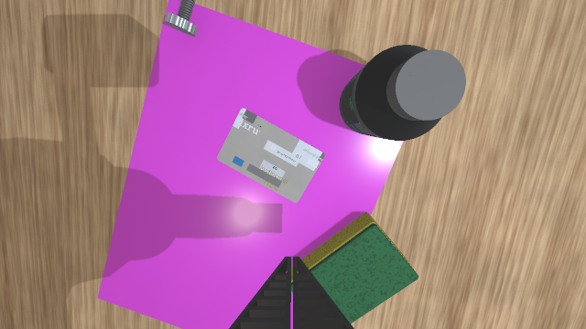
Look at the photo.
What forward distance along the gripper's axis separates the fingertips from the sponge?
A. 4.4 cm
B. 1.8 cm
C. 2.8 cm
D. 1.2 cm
A
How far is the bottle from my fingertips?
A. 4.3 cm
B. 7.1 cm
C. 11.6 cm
C
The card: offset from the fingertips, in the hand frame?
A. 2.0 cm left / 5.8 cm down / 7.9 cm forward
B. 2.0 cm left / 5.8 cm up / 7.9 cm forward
B
